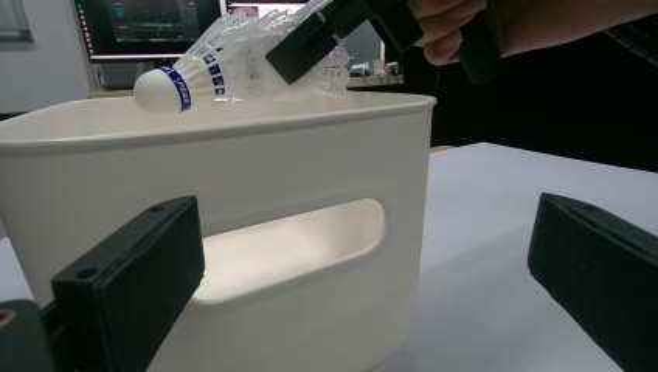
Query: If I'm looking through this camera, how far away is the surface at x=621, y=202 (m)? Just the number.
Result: 0.399
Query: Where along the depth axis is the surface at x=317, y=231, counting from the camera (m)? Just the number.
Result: 0.318
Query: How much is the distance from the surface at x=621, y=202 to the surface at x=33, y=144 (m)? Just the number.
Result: 0.529
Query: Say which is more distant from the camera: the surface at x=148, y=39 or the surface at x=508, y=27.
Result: surface at x=148, y=39
